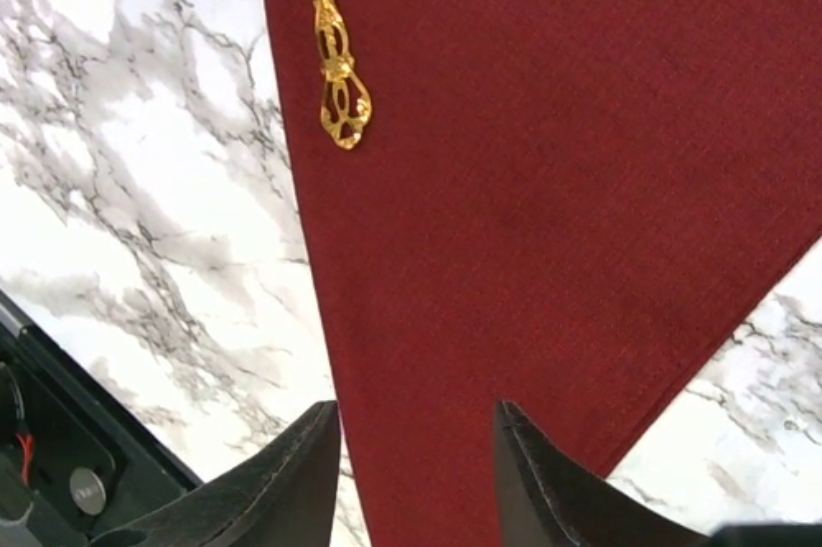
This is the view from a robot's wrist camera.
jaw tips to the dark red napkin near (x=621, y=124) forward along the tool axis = 12.7 centimetres
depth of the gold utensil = 27.5 centimetres
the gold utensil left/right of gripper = Left
